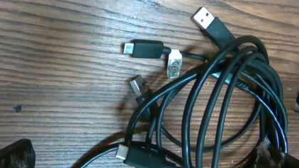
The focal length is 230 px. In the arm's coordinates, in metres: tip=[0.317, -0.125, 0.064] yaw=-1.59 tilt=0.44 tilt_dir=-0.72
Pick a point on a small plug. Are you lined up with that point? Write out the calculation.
Small plug: at (144, 49)
Spot straight below the gripper: (117, 106)
Gap right in the picture ≈ 0.018 m
Gap up in the picture ≈ 0.041 m
Picture right, in the arm's axes = (cos(yaw), sin(yaw)) = (cos(-1.59), sin(-1.59)) = (-0.019, -1.000)
Picture up, in the arm's axes = (-sin(yaw), cos(yaw)) = (1.000, -0.019)
Move = gap right × picture right + gap up × picture up = 0.018 × (-0.019, -1.000) + 0.041 × (1.000, -0.019) = (0.041, -0.019) m
Goal = tip + move = (0.317, -0.125) + (0.041, -0.019) = (0.358, -0.144) m
Length of the move = √(0.041² + (-0.019)²) = 0.045 m
Lined up (within 0.02 m)? 0.045 ≥ 0.02, so no
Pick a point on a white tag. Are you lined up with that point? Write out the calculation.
White tag: at (174, 63)
Spot straight below the gripper: (117, 106)
Gap right in the picture ≈ 0.040 m
Gap up in the picture ≈ 0.031 m
Picture right, in the arm's axes = (cos(yaw), sin(yaw)) = (cos(-1.59), sin(-1.59)) = (-0.019, -1.000)
Picture up, in the arm's axes = (-sin(yaw), cos(yaw)) = (1.000, -0.019)
Move = gap right × picture right + gap up × picture up = 0.040 × (-0.019, -1.000) + 0.031 × (1.000, -0.019) = (0.030, -0.041) m
Goal = tip + move = (0.317, -0.125) + (0.030, -0.041) = (0.347, -0.166) m
Length of the move = √(0.030² + (-0.041)²) = 0.051 m
Lined up (within 0.02 m)? 0.051 ≥ 0.02, so no
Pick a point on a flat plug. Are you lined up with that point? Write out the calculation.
Flat plug: at (212, 21)
Spot straight below the gripper: (117, 106)
Gap right in the picture ≈ 0.069 m
Gap up in the picture ≈ 0.061 m
Picture right, in the arm's axes = (cos(yaw), sin(yaw)) = (cos(-1.59), sin(-1.59)) = (-0.019, -1.000)
Picture up, in the arm's axes = (-sin(yaw), cos(yaw)) = (1.000, -0.019)
Move = gap right × picture right + gap up × picture up = 0.069 × (-0.019, -1.000) + 0.061 × (1.000, -0.019) = (0.060, -0.070) m
Goal = tip + move = (0.317, -0.125) + (0.060, -0.070) = (0.377, -0.195) m
Length of the move = √(0.060² + (-0.070)²) = 0.092 m
Lined up (within 0.02 m)? 0.092 ≥ 0.02, so no
